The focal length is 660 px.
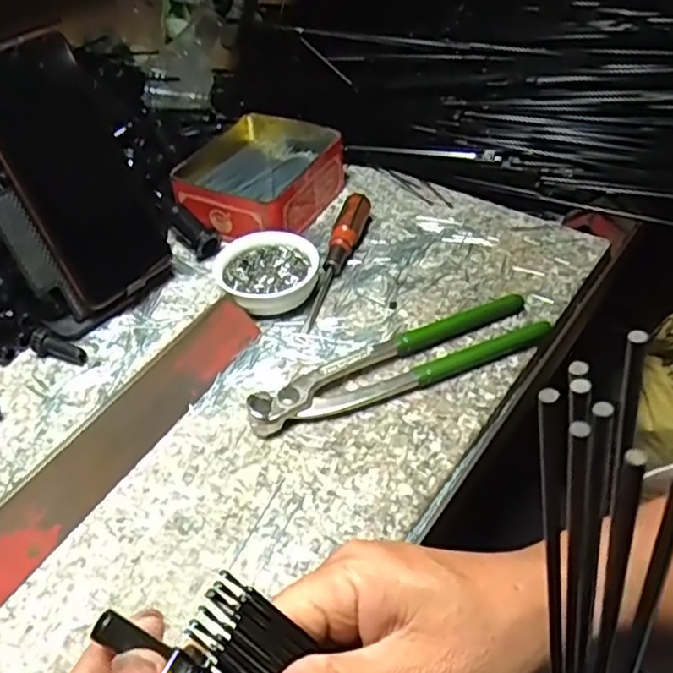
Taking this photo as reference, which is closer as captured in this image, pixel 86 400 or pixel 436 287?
pixel 86 400

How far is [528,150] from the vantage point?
0.570 m

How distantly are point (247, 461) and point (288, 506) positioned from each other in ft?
0.131

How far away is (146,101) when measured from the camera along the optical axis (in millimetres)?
682

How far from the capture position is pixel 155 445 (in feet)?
1.281

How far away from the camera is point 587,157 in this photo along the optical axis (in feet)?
1.806

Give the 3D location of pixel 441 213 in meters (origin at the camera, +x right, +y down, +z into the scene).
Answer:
(0.087, -0.102, 0.549)

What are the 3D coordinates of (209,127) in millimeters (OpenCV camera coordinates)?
(-129, -213, 674)

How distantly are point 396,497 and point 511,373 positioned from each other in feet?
0.386

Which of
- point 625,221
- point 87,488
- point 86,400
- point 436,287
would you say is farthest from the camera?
point 625,221

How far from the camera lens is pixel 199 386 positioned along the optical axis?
1.371 feet

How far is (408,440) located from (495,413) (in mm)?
58

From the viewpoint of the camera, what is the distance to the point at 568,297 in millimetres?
471

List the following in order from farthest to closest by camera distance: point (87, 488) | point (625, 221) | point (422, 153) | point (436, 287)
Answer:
1. point (422, 153)
2. point (625, 221)
3. point (436, 287)
4. point (87, 488)

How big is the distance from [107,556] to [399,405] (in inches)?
7.18

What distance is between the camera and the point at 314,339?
1.463ft

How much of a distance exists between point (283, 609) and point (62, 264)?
298 millimetres

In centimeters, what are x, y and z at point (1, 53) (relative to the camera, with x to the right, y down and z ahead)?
(-20.2, -17.0, 39.9)

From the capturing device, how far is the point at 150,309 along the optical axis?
1.577 ft

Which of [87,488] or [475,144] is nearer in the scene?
[87,488]

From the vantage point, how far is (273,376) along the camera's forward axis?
1.400 ft

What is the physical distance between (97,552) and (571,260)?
14.86 inches

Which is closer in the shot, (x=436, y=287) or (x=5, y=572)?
(x=5, y=572)
